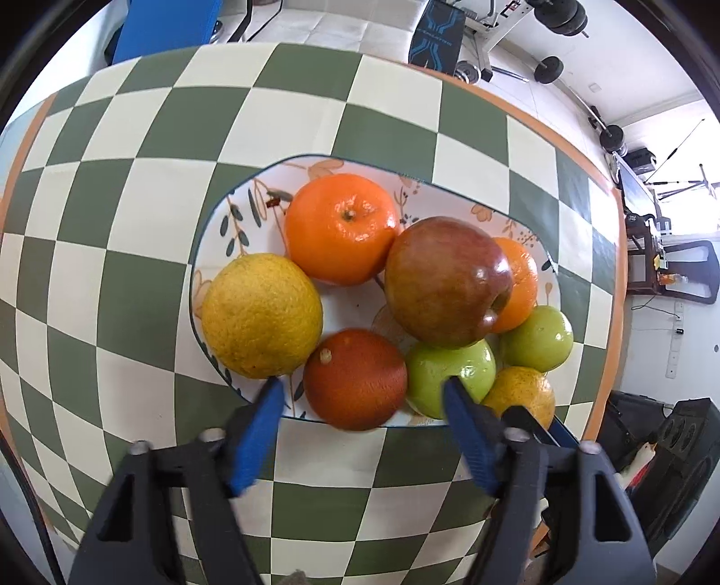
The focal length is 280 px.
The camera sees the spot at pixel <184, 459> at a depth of 0.060 meters.
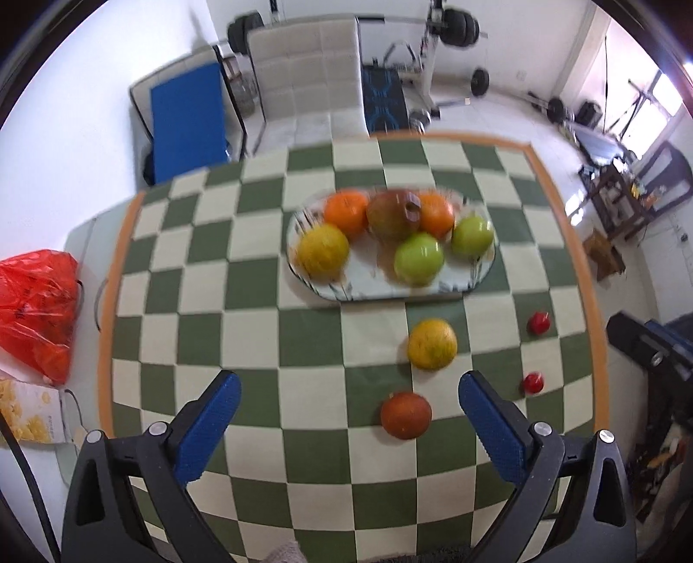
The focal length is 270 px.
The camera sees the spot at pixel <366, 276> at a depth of 0.329 meters.
